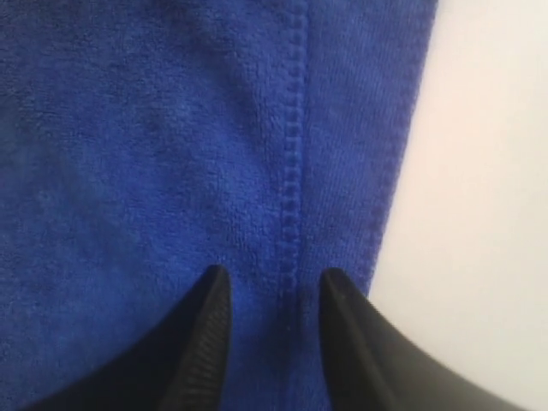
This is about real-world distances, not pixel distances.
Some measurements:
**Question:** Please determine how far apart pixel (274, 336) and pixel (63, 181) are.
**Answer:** Roughly 8.2cm

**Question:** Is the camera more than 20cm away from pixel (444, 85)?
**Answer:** No

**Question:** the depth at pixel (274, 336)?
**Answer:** Roughly 12.7cm

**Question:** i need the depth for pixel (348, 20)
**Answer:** Roughly 12.5cm

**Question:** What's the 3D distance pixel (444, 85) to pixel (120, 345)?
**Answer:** Roughly 12.8cm

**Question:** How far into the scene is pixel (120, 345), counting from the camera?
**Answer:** Roughly 13.2cm

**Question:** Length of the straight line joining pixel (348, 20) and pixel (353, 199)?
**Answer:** Roughly 5.3cm

